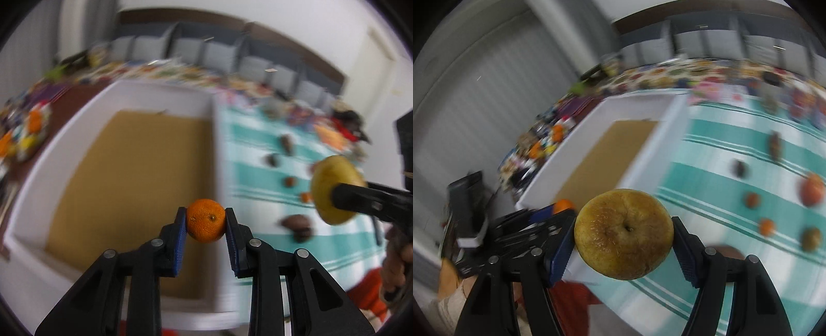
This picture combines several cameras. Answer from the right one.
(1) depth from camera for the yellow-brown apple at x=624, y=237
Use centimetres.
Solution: Maybe 8.6 centimetres.
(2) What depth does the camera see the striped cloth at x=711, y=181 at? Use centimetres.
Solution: 29.0 centimetres from the camera.
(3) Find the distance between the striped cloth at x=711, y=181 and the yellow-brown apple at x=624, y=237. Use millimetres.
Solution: roughly 276 millimetres
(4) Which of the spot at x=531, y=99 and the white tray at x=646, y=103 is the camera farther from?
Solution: The farther one is the spot at x=531, y=99.
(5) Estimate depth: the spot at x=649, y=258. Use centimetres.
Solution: Somewhere near 8.2 centimetres.
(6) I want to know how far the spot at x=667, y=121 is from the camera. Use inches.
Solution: 12.3 inches from the camera.
